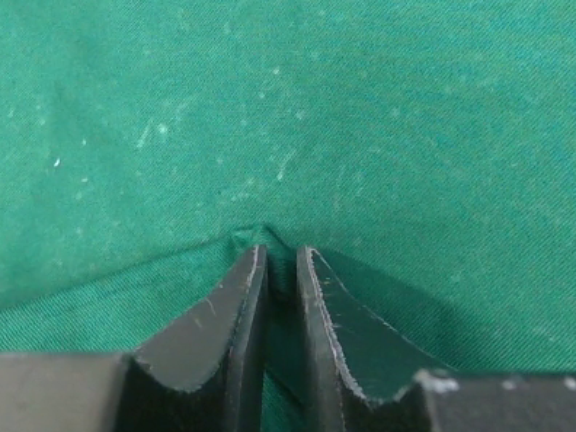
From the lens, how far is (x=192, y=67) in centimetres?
15.7

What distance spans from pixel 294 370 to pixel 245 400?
5.6 cm

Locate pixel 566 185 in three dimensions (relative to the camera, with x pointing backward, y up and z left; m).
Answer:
(-0.131, 0.007, -0.064)

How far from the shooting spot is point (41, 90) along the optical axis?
171 millimetres

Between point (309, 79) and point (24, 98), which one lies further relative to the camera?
point (24, 98)

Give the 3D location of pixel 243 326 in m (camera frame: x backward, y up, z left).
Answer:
(-0.097, -0.018, 0.007)

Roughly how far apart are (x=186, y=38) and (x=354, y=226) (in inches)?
2.73

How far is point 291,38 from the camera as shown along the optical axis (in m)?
0.149

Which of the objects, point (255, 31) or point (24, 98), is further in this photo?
point (24, 98)

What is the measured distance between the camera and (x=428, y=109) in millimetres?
140

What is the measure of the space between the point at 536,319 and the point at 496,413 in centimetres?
11.3

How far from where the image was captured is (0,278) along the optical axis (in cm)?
17.8

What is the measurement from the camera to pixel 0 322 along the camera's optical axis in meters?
0.172

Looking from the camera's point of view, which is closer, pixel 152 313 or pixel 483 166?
pixel 483 166

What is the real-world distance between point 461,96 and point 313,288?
6.1 centimetres

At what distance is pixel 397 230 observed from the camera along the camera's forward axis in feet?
0.470

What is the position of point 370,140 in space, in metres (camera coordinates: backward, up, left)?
(-0.144, 0.019, -0.021)

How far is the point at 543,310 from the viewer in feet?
0.441

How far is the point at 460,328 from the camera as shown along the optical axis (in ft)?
0.459

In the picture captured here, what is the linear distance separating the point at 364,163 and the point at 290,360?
0.177 ft

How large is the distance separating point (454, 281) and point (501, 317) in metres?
0.013
